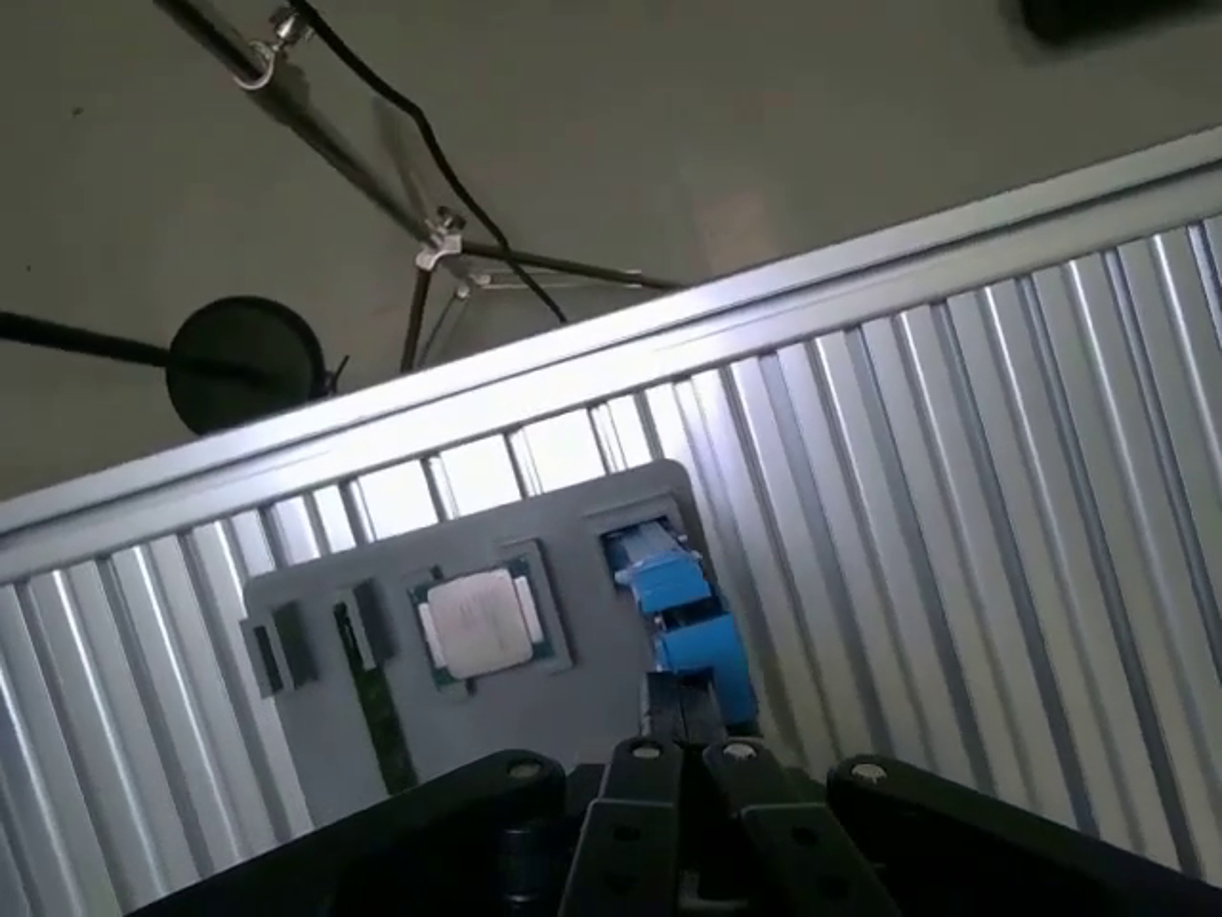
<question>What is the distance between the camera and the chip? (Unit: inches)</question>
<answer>12.8 inches</answer>
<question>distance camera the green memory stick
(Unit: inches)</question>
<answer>12.9 inches</answer>
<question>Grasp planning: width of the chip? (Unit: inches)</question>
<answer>2.0 inches</answer>
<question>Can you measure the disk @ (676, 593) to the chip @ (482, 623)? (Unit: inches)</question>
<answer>6.1 inches</answer>
